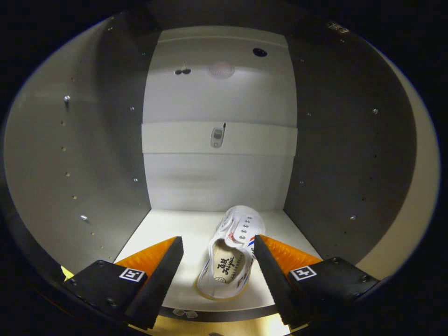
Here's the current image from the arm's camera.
**Say the depth of the small metal fitting at column 217, row 137. (Unit: cm) A rough figure will do.**
31 centimetres

**How far does the white back panel at column 219, row 93 lie from the point of view of this shot? (Unit: cm) A rough figure will do.**
28 centimetres

**What's the spatial distance between the small metal fitting at column 217, row 137 and the white back panel at column 219, row 93? (Unit: cm) A rough figure will do.**
11 centimetres

